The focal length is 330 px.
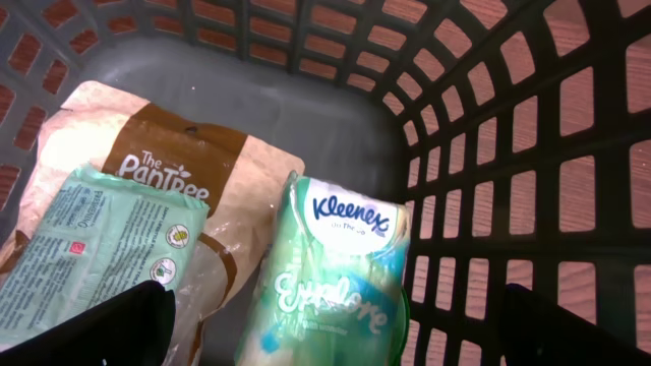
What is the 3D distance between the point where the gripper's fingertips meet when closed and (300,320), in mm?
22

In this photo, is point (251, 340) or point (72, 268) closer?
point (251, 340)

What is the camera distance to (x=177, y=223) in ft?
0.586

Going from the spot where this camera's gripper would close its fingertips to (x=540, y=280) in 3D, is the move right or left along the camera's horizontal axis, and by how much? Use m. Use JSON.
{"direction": "right", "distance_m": 0.078}

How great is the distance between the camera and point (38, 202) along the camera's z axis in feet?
0.576

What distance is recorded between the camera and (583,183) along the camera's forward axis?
0.370 feet

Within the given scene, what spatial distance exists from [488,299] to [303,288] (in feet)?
0.268

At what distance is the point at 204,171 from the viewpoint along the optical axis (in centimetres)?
20.5

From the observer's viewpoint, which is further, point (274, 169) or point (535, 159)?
point (274, 169)

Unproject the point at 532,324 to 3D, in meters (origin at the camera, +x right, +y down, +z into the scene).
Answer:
(0.050, 0.034, 0.079)

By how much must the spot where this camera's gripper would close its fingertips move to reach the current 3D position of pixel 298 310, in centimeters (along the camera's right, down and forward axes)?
(-0.9, 1.0, 1.7)

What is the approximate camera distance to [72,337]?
6.3 cm

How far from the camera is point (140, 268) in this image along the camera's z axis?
0.164m

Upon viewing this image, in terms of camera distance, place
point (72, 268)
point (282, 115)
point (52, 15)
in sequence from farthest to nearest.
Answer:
1. point (282, 115)
2. point (52, 15)
3. point (72, 268)

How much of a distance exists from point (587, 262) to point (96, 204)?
21.3 cm

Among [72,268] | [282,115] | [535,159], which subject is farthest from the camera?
[282,115]

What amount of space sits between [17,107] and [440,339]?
9.86 inches

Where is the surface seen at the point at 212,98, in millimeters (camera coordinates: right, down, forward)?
(-83, -62, 237)

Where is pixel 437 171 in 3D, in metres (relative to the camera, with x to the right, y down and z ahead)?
(0.067, -0.008, 0.200)

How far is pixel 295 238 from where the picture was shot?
0.118 m

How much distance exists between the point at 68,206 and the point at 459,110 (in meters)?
0.215

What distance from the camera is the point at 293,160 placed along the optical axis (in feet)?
0.760

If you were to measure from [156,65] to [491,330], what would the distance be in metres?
0.256

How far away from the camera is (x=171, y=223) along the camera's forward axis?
6.97 inches

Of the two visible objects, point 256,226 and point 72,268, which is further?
point 256,226

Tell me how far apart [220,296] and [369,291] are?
0.115 metres

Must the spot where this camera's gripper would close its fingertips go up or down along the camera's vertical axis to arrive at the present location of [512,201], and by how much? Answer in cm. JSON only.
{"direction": "up", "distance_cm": 2.6}
